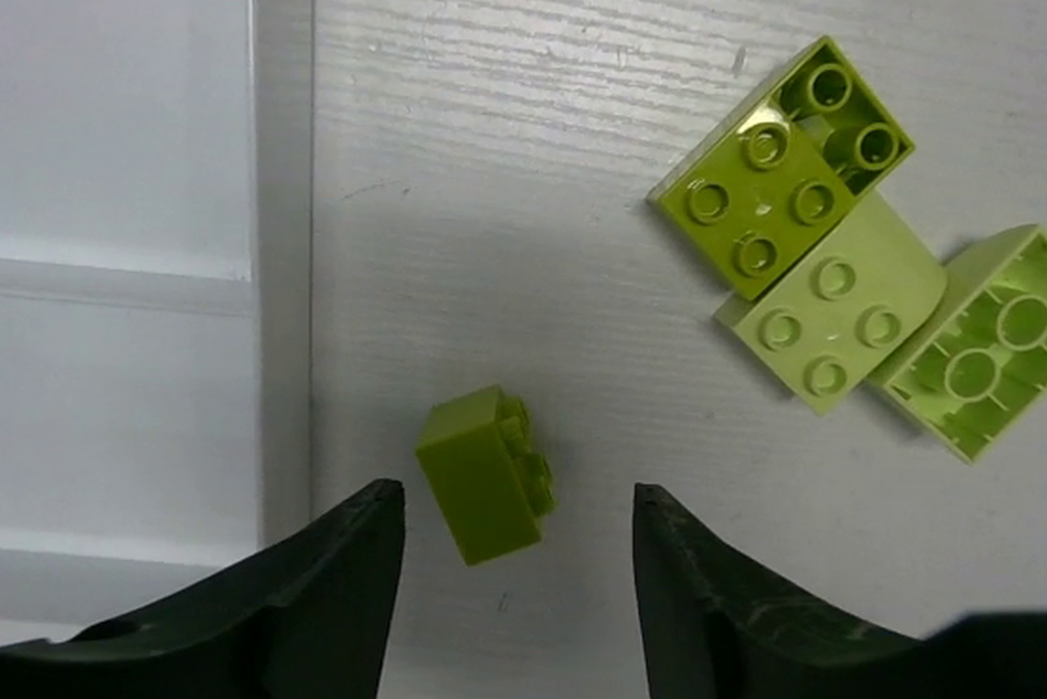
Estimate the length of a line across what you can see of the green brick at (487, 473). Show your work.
Real size ~ 2.6 cm
Edge pixels: (436, 493), (538, 454)
Apparent size = sqrt((538 - 436)**2 + (493 - 454)**2) = 109 px
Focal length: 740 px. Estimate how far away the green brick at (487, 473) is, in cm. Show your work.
Depth = focal length * real size / apparent size = 740 * 2.6 / 109 = 17.7 cm
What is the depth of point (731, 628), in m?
0.076
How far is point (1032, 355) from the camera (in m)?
0.173
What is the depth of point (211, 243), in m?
0.178
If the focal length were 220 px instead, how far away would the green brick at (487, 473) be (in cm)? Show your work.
Depth = focal length * real size / apparent size = 220 * 2.6 / 109 = 5.2 cm
